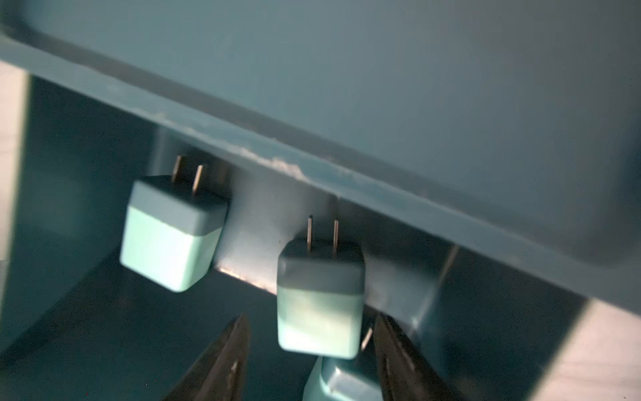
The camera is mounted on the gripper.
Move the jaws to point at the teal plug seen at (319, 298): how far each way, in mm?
Right by 2 millimetres; up by 8 millimetres
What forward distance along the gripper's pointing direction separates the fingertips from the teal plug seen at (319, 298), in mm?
8 millimetres
